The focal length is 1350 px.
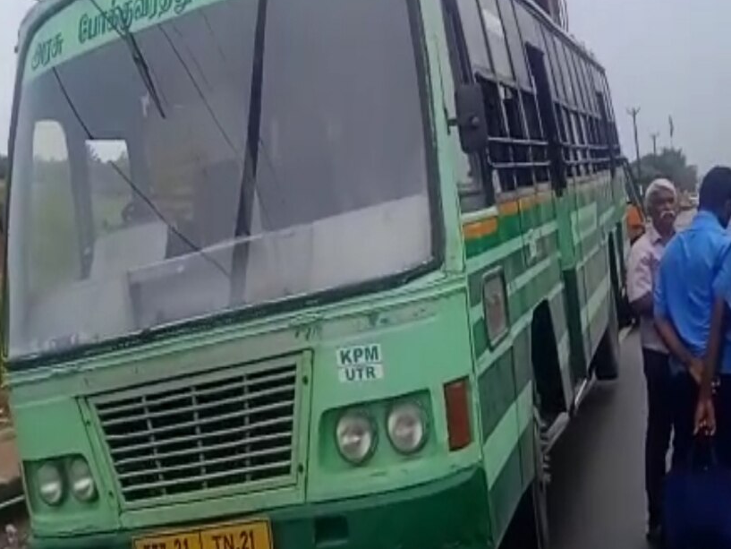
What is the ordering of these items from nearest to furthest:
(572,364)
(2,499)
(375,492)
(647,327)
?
(375,492) < (647,327) < (572,364) < (2,499)

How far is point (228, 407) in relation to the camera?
461cm

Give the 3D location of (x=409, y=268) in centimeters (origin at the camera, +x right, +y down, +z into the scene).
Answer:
(15, -2, 460)

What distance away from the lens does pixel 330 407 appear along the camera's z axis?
4.50 metres

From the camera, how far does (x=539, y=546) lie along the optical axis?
671 centimetres

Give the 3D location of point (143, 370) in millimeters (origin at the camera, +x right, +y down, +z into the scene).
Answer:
(-778, 336, 4725)

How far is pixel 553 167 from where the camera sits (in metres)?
8.11

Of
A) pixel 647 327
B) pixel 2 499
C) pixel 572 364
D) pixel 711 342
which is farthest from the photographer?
pixel 2 499

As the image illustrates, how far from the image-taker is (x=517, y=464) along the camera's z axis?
5468 mm

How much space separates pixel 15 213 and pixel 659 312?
9.12ft

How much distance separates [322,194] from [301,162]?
16 cm

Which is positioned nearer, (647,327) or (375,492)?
(375,492)

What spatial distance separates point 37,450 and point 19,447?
140mm

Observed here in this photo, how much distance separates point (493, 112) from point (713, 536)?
81.5 inches

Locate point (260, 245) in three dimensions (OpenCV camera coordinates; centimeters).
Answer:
(-37, -10, 482)

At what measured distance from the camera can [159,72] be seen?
5207 mm

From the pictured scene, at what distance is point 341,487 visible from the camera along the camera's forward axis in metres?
4.53

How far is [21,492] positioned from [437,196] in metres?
6.03

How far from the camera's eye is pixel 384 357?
177 inches

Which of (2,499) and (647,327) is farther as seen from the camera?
(2,499)

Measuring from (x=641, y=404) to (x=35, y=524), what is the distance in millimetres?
7816

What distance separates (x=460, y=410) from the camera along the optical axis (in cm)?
457

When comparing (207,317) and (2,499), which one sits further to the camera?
(2,499)
